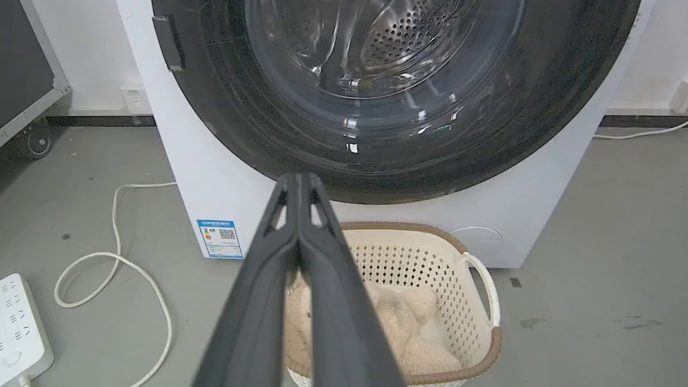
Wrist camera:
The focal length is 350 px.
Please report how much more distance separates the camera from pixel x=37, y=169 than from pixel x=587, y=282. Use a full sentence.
Pixel x=37, y=169 sits deeper in the scene than pixel x=587, y=282, by 23 cm.
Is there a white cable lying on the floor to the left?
Yes, a white cable curves across the floor on the left.
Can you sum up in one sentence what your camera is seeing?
My gripper is in front of a white front-loading washing machine, with a cream basket holding some fluffy fabric on the grey floor below it.
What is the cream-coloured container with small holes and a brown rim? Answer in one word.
Basket
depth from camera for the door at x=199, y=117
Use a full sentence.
The depth of the door at x=199, y=117 is 43 cm.
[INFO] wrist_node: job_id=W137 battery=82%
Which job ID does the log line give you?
The job ID is W137.
